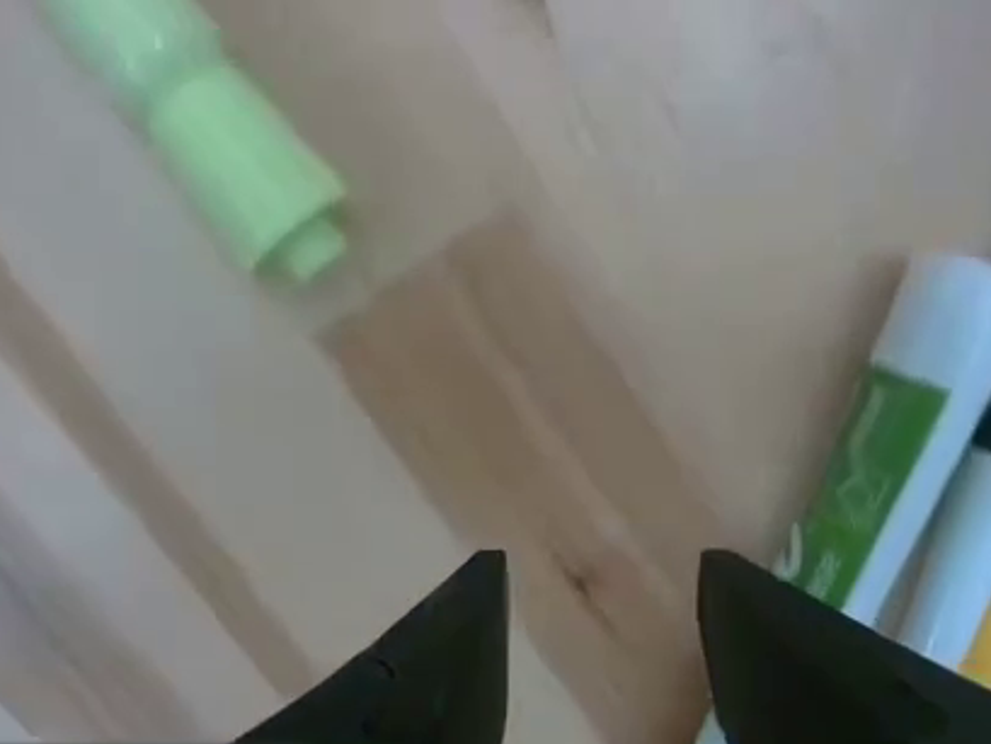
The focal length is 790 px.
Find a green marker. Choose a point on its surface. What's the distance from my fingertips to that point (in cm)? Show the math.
Where the fingertips would meet: pixel (602, 573), depth ≈ 10.9 cm
Green marker: pixel (265, 190), depth ≈ 10.4 cm
Ahead = object depth - fingertip depth = 10.4 - 10.9 = -0.5 cm
Right of the fingertips ≈ -4.5 cm
Down from the fingertips ≈ -5.2 cm
Total distance = √(ahead² + right² + down²) = √((-0.5)² + (-4.5)² + (-5.2)²) = 6.9 cm
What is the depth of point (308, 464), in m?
0.130
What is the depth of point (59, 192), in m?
0.119
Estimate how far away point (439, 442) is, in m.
0.130
